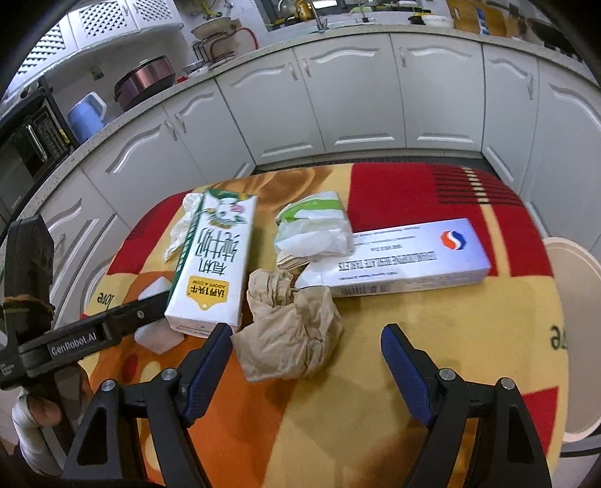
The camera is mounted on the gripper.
**Depth reading at point x=282, y=163 (inches)? Tell me briefly.**
Looks like 52.4 inches.

**I'd like to know the distance between point x=280, y=264 and point x=316, y=254. Report lengths in inches. Answer in a sentence.**
I get 1.1 inches.

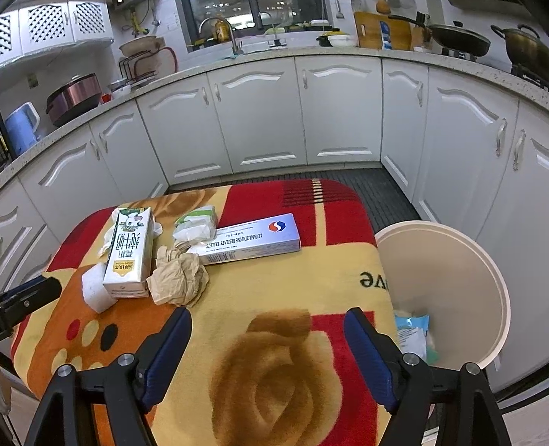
**Depth reading at point x=130, y=190 (inches)? Tell me briefly.**
Looks like 41.6 inches.

**I'd like to know the distance between point x=72, y=218 and point x=157, y=202. Report lengths in inches. Answer in a sentence.**
I get 24.0 inches.

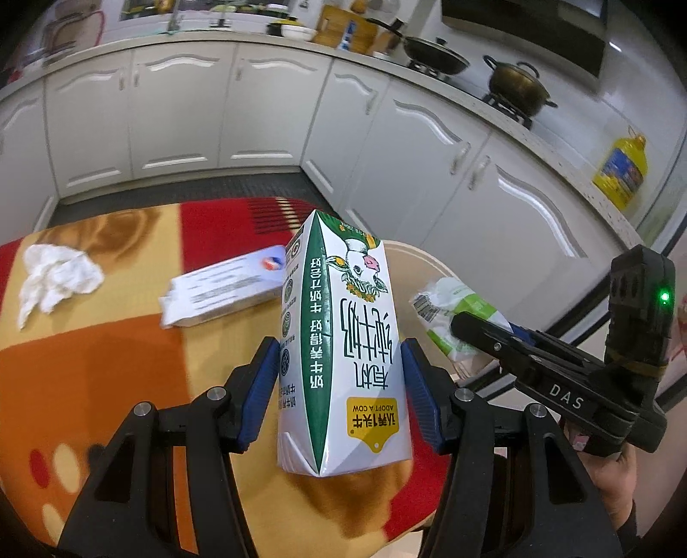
**Depth reading at point x=381, y=97 (inches)? Tell me briefly.**
Looks like 31.2 inches.

**I'd like to know the distance between point x=120, y=206 and point x=412, y=129. Report lengths in inches. Answer in a sentence.**
I get 49.9 inches.

